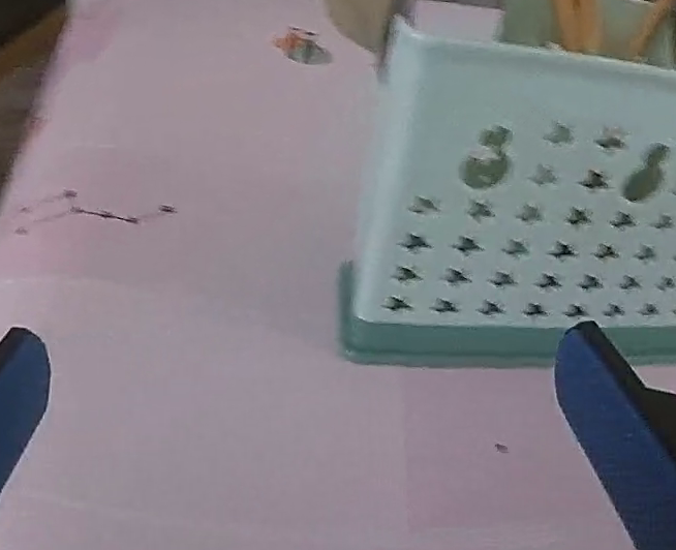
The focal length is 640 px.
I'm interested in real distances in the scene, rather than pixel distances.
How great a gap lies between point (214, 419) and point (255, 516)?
1.67 inches

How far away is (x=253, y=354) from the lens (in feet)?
0.837

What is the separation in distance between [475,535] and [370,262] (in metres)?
0.107

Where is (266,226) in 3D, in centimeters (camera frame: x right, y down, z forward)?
(-3.5, -2.3, 30.6)

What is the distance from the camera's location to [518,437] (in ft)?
0.791

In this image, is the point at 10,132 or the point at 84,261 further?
the point at 10,132

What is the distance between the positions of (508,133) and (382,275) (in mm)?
70

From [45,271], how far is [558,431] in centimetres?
23.1

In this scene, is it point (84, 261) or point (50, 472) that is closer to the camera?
point (50, 472)

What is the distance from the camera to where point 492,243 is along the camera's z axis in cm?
21.5

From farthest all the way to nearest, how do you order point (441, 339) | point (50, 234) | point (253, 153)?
point (253, 153), point (50, 234), point (441, 339)

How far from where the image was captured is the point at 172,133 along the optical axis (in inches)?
13.73

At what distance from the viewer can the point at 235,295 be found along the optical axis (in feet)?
0.900

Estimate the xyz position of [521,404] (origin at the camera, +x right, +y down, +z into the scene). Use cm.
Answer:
(7.5, 5.5, 25.2)

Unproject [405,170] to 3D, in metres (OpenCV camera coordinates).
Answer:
(0.021, -0.032, 0.191)

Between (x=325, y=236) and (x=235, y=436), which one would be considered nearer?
(x=235, y=436)

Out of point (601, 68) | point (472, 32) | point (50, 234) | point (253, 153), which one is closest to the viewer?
point (601, 68)

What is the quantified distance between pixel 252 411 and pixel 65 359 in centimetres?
7.8

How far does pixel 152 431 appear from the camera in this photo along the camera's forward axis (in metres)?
0.224

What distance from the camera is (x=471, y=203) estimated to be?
7.93 inches

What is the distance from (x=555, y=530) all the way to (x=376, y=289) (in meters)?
0.115

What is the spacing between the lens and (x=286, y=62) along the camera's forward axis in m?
0.420

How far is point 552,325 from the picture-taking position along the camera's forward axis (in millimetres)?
249
